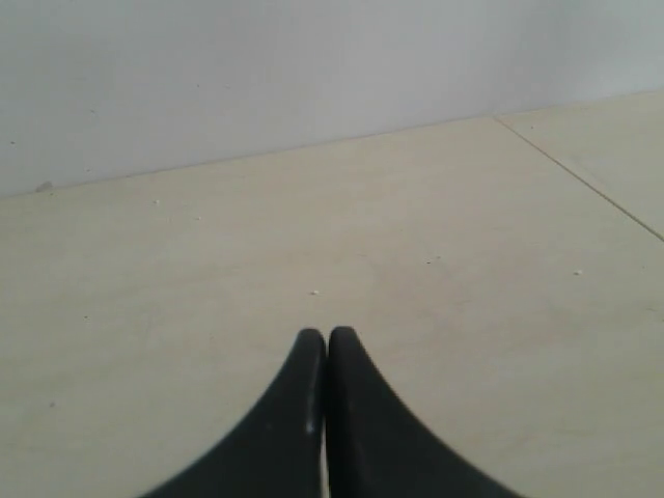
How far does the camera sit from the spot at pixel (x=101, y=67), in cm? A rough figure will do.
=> 58cm from the camera.
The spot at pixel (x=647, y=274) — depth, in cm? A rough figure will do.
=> I'd estimate 41cm.
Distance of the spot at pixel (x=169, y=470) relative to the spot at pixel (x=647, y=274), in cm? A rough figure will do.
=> Close to 38cm.
